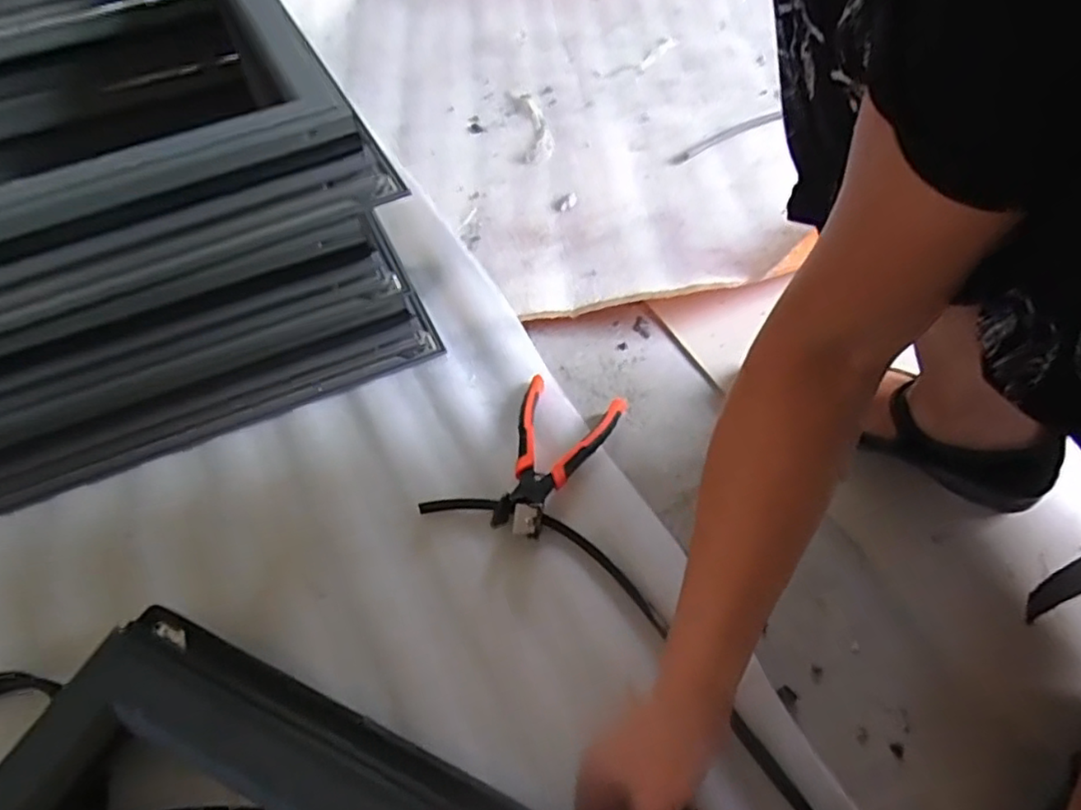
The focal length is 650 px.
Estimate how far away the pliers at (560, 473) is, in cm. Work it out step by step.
Opposite edges: (537, 376), (496, 528)
Actual size across the view: about 14.1 cm
Apparent size = sqrt((537 - 496)^2 + (528 - 376)^2) = 157 px
Depth = focal length * actual size / apparent size = 650 * 14.1 / 157 = 58.4 cm
